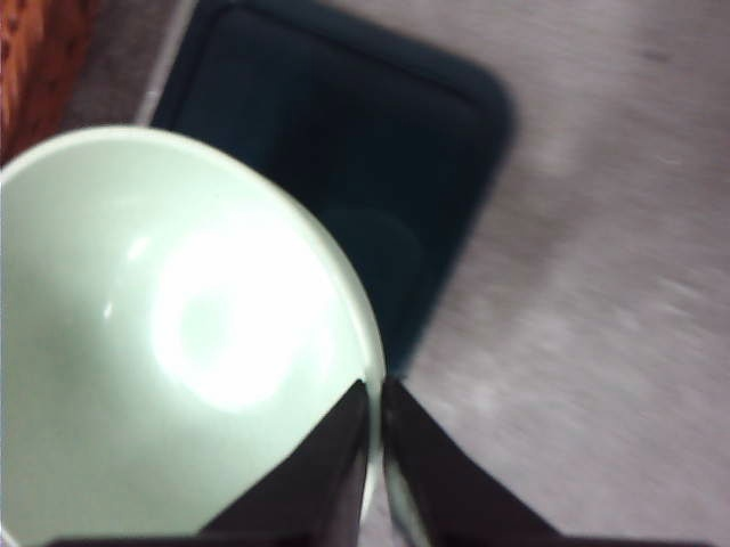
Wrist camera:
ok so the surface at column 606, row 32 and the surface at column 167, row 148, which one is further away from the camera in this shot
surface at column 606, row 32
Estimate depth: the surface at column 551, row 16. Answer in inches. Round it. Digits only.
9
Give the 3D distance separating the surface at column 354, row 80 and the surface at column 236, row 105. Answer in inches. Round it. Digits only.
2
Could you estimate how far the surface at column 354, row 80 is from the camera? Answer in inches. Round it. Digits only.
9
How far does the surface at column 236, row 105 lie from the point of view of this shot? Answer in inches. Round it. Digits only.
10
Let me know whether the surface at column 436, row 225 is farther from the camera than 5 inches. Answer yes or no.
Yes.
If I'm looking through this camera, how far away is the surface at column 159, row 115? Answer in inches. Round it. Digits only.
10
